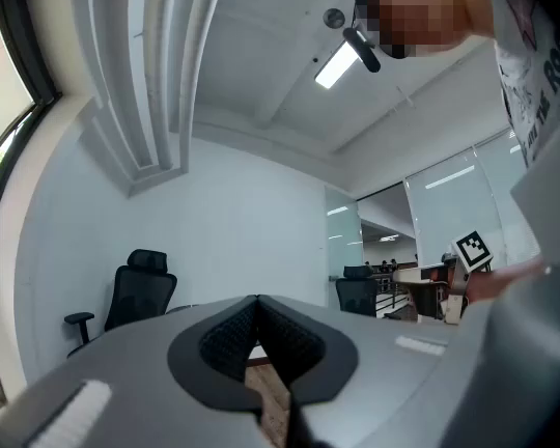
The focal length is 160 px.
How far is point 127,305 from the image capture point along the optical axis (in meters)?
0.761

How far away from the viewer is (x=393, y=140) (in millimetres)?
2553

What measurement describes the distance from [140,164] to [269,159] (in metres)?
1.646

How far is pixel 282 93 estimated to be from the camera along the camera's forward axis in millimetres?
1836

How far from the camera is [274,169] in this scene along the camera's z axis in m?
2.150

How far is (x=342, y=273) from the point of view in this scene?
2.227 metres

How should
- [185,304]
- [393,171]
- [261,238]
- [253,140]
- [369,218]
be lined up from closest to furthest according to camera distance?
[185,304] → [261,238] → [253,140] → [393,171] → [369,218]

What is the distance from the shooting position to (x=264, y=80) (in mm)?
1737

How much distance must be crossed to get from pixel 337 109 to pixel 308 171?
1267 mm

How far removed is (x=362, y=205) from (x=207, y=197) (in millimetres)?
3183

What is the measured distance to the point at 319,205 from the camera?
2.446 meters

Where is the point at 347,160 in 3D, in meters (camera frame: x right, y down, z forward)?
(1.622, -1.482, 3.437)

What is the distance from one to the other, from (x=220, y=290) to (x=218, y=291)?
0.023 m

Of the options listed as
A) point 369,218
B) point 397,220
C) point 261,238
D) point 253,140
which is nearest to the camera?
point 261,238

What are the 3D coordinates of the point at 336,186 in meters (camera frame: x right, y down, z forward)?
(1.147, -0.755, 3.059)

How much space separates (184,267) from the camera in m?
1.274

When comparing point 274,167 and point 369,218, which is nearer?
point 274,167

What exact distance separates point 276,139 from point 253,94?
32.89 inches

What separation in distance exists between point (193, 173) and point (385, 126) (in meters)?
3.701

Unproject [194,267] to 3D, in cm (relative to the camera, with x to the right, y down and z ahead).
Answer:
(-80.4, 41.8, 132.5)

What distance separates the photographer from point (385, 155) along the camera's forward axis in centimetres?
272.0

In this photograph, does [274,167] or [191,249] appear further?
[274,167]
